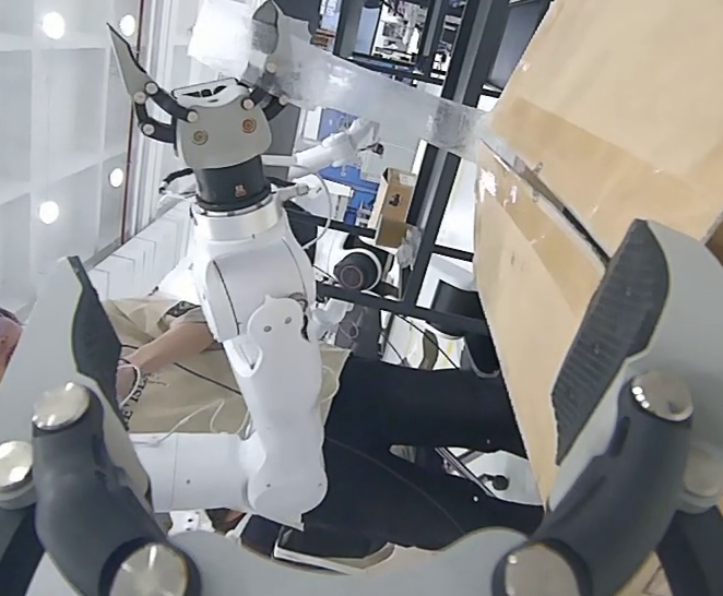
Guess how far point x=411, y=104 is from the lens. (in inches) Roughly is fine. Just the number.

17

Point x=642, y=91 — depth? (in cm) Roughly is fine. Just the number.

20

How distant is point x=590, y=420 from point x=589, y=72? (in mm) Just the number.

237

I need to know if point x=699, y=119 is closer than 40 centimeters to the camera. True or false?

True

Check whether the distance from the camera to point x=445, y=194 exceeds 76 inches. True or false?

False

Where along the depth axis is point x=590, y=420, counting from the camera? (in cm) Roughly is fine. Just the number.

8

